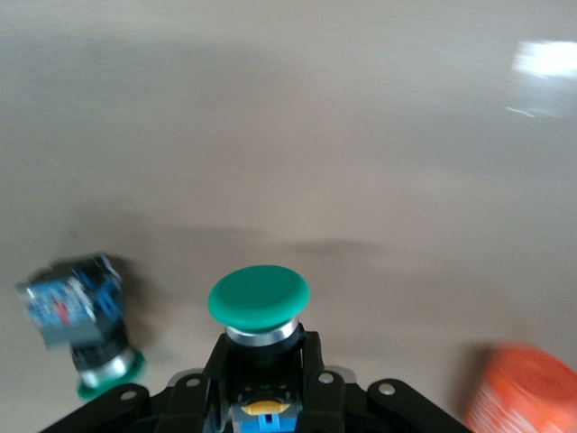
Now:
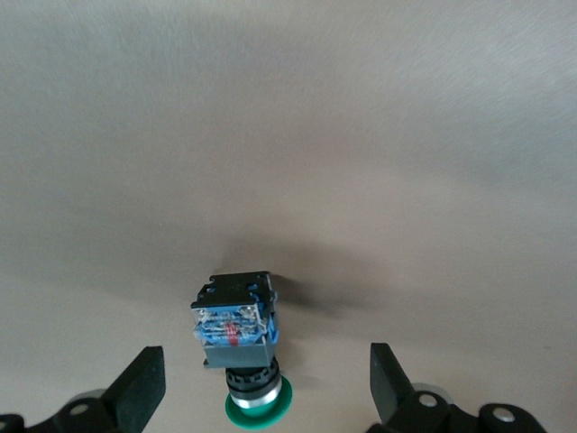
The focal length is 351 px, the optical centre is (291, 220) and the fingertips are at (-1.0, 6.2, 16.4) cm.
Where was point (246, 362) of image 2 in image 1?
[80, 337]
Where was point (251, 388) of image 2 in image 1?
[94, 363]
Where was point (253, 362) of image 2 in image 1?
[87, 337]
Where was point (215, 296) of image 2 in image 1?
[43, 277]
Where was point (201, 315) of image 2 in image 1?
[26, 295]
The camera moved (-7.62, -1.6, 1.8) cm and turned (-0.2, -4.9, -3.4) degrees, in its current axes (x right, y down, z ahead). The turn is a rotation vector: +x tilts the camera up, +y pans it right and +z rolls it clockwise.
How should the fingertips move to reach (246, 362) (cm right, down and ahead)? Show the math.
In image 1: (80, 337)
Lens distortion: small
With the camera's turn undone = (80, 337) rotated by (0.2, 4.9, 3.4) degrees = (113, 319)
Parallax in x = 113 - 246 = -133 px
Pixels from centre = 113 - 291 = -178 px
Depth = (focal length * move right - pixels from centre * move ahead) / parallax = (351 * (-7.62) - (-178) * 1.8) / (-133) = (-2674.62 - (-320.4)) / (-133) = -2354.22 / (-133) = 17.7 cm
Right of the camera = (x - centre x) * depth / focal length = (246 - 291) * 17.7 / 351 = -2.3 cm
Down from the camera = (y - centre y) * depth / focal length = (362 - 220) * 17.7 / 351 = 7.2 cm
From the fingertips = (right, down, depth) - fingertips = (-2.3, 7.2, 17.7) - (-1.0, 6.2, 16.4) = (-1.3, 1.0, 1.3) cm
Between the fingers? maybe
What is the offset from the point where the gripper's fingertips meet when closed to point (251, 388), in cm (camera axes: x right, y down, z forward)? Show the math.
In image 1: (94, 363)
Lens distortion: small
With the camera's turn undone = (94, 363) rotated by (0.2, 4.9, 3.4) degrees = (124, 345)
Parallax in x = 124 - 251 = -127 px
Pixels from centre = 124 - 291 = -167 px
Depth = (focal length * move right - pixels from centre * move ahead) / parallax = (351 * (-7.62) - (-167) * 1.8) / (-127) = (-2674.62 - (-300.6)) / (-127) = -2374.02 / (-127) = 18.7 cm
Right of the camera = (x - centre x) * depth / focal length = (251 - 291) * 18.7 / 351 = -2.1 cm
Down from the camera = (y - centre y) * depth / focal length = (388 - 220) * 18.7 / 351 = 9.0 cm
From the fingertips = (right, down, depth) - fingertips = (-2.1, 9.0, 18.7) - (-1.0, 6.2, 16.4) = (-1.1, 2.8, 2.3) cm
Between the fingers? no
